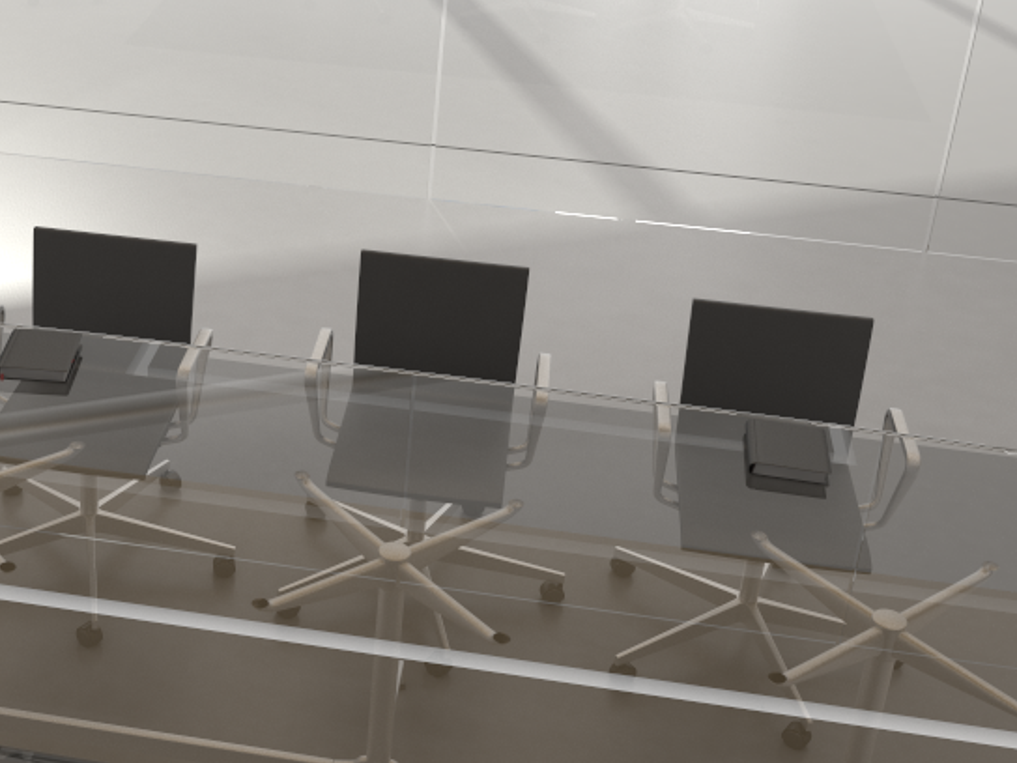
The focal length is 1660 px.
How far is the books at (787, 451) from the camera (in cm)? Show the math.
Opposite edges: (744, 452), (830, 452)
Real size ≈ 17.9 cm
Apparent size = 830 - 744 = 86 px
Distance from the camera = focal length × real size / apparent size = 1660 × 17.9 / 86 = 345.5 cm
